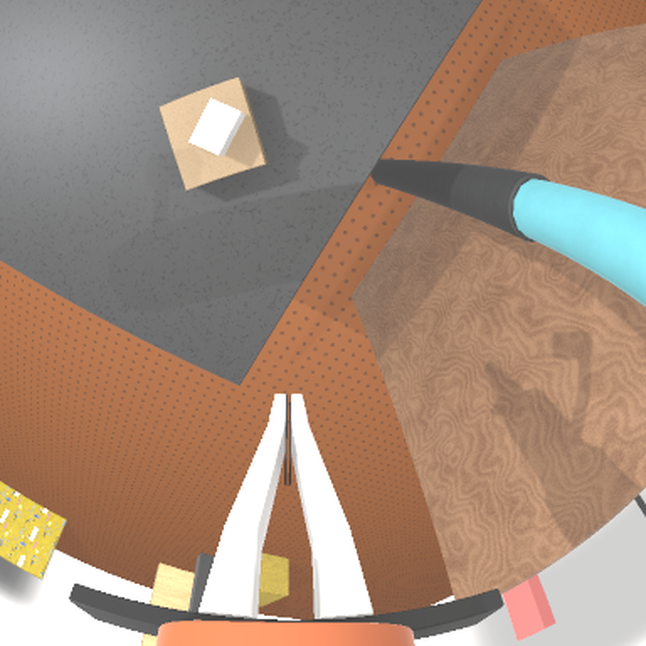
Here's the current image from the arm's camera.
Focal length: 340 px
(1) How far does the TCP still need to travel forward to reach the level of the box at column 206, row 162 (cm)? Leave out the unit.
Solution: 22.6
(2) Report the horizontal and vertical correction that brings the gripper in line with the box at column 206, row 162. Give it in cm. Leave out the unit. Count left and up as positive.
Solution: 8.3, 10.8
(3) What's the approach distance from the fingertips to the block at column 217, row 127 (cm)? Leave out the unit.
Solution: 19.5
(4) Determine the lateral and vertical displacement of the end effector required to align it with the surface at column 286, row 174 in the gripper frame. Give it in cm. Leave out the unit. Use signs: + is left and up.
Solution: 0.4, 9.2
(5) How far forward of the tool tip is the surface at column 286, row 174, along the tool axis (cm)? Leave out the unit.
Solution: 26.7
(6) Across and up/down, how far is the block at column 217, row 127 from where the TCP is pointing (cm)? Leave out the unit. Count left and up as positive.
Solution: 6.4, 13.9
(7) What's the left-right separation from the fingertips to the surface at column 626, row 320 (cm)? Leave out the unit. Use signs: + is left.
Solution: -42.0
